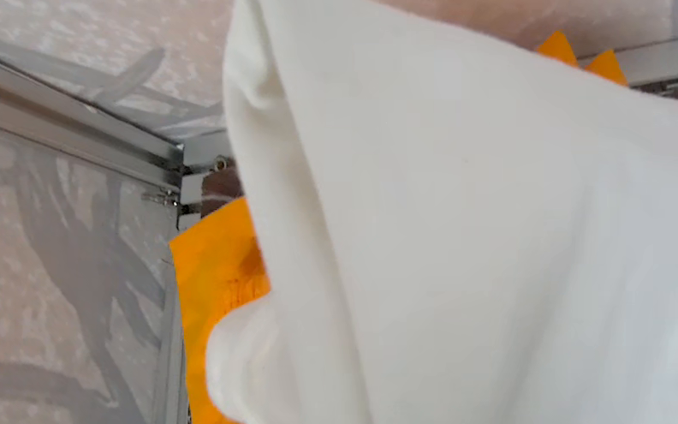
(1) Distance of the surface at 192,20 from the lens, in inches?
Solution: From the lens, the surface at 192,20 is about 12.7 in away.
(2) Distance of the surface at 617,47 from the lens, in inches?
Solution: From the lens, the surface at 617,47 is about 12.7 in away.
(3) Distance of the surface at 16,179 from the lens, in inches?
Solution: From the lens, the surface at 16,179 is about 16.3 in away.
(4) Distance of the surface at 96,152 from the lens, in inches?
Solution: From the lens, the surface at 96,152 is about 17.1 in away.
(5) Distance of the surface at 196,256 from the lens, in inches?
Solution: From the lens, the surface at 196,256 is about 16.8 in away.
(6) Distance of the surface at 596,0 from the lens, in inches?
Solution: From the lens, the surface at 596,0 is about 11.3 in away.
